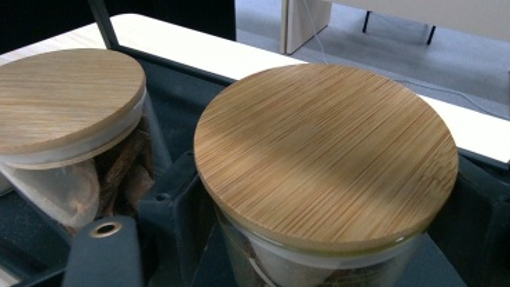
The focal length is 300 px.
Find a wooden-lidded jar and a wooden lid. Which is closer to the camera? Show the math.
Wooden-lidded jar: at (70, 91), depth ≈ 11.6 cm
Wooden lid: at (327, 153), depth ≈ 6.5 cm
Comparison: 6.5 < 11.6
Closer: wooden lid
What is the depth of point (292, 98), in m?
0.077
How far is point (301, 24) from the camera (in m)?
1.681
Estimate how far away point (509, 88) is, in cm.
159.9
